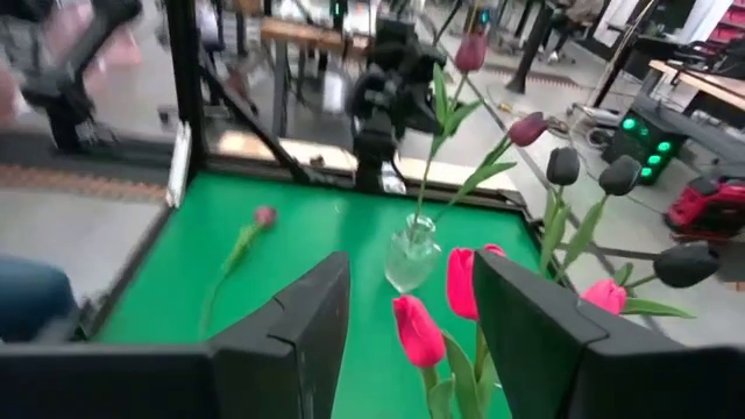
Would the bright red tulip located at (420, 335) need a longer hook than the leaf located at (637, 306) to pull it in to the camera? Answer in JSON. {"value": "no"}
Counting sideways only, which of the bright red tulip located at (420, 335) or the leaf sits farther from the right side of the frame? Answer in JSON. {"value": "the bright red tulip"}
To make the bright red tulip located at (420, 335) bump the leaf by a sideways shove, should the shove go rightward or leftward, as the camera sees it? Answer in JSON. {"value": "rightward"}
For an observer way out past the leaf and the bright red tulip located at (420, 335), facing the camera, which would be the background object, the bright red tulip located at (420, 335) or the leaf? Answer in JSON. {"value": "the bright red tulip"}
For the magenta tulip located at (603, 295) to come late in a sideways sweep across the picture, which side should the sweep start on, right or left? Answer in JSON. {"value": "left"}
